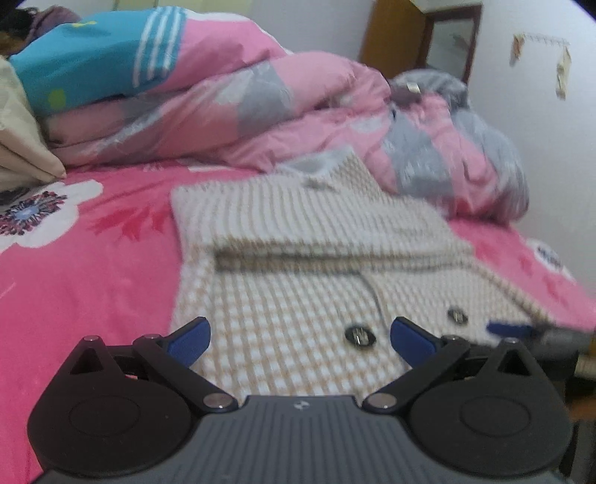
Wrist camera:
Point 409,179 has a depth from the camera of 53.0 centimeters.
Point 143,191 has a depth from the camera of 37.5 centimeters.
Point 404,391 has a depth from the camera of 6.3 centimeters.
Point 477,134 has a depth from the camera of 62.5 centimeters.
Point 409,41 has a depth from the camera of 189.4 centimeters.
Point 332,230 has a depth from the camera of 32.1 centimeters.
